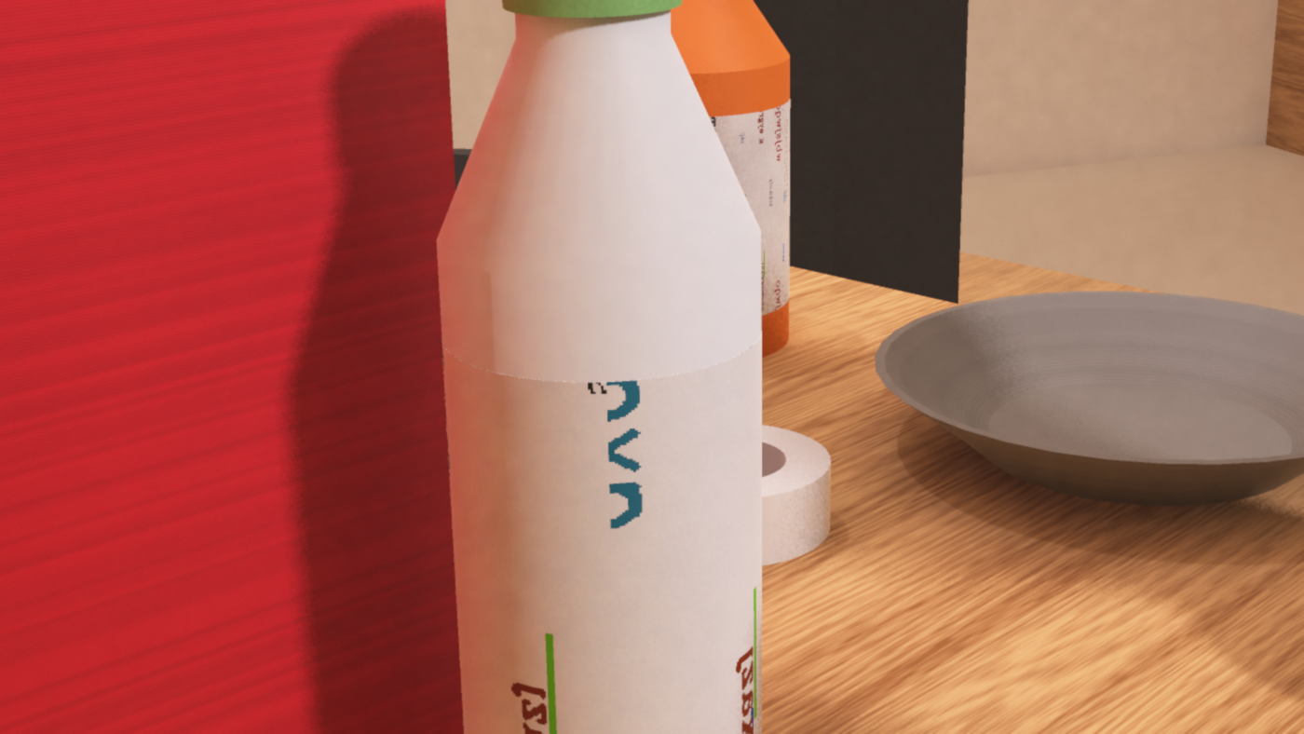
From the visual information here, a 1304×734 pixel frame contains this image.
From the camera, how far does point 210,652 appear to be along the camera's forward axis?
1.145ft

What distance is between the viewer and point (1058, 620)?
455 mm

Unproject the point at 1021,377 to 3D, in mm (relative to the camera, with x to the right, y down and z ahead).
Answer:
(116, 3, 600)

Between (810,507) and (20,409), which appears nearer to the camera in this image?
(20,409)

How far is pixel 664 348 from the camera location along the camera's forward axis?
0.310 m

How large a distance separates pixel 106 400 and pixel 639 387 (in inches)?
3.59

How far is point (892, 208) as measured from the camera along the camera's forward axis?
180.3 cm

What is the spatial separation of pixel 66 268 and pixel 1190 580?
0.289 metres

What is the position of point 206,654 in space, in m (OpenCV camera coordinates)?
(-0.081, 0.053, 0.348)

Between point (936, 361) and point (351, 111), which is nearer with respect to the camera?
point (351, 111)

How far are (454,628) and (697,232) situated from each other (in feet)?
0.387

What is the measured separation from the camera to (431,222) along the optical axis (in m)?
0.361

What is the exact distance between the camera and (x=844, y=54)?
1.700 metres

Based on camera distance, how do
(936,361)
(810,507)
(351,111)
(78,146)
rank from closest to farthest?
(78,146) < (351,111) < (810,507) < (936,361)

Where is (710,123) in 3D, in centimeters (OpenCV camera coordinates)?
(1.0, -4.1, 32.2)

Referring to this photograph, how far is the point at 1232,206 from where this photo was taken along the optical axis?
442.5cm

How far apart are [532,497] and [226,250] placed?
70 mm

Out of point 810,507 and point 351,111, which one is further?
point 810,507

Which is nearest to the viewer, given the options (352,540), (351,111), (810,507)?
(351,111)

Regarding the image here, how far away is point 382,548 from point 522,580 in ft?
0.180

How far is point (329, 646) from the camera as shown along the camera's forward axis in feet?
1.205

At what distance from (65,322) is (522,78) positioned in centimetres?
8.6

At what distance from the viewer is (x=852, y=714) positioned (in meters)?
0.414
